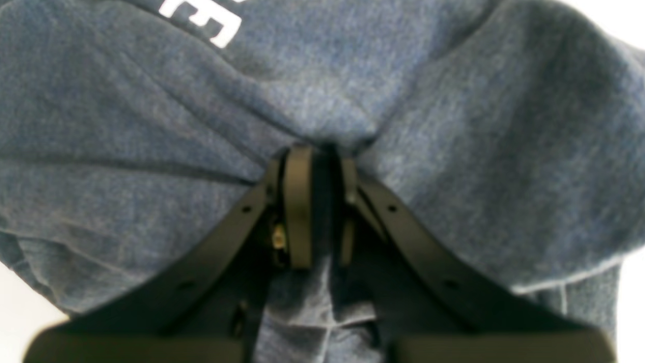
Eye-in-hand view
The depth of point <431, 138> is 97 millimeters.
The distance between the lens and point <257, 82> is 99 millimeters.
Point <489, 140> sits 97 millimeters from the camera.
